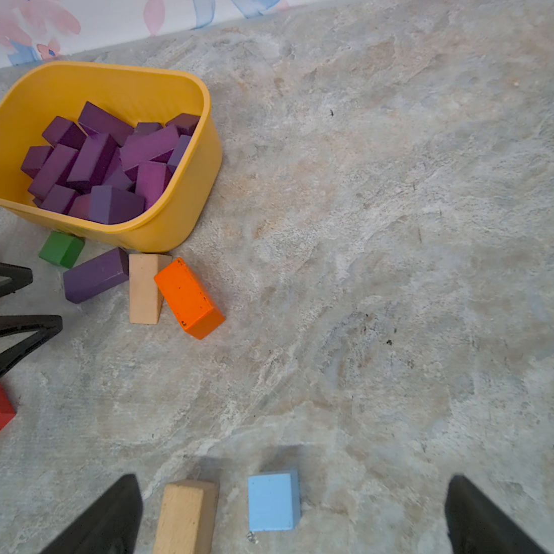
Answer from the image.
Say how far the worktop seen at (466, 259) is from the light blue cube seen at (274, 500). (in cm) 24.6 centimeters
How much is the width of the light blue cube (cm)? 3.6 centimeters
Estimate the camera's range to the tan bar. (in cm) 24.1 centimeters
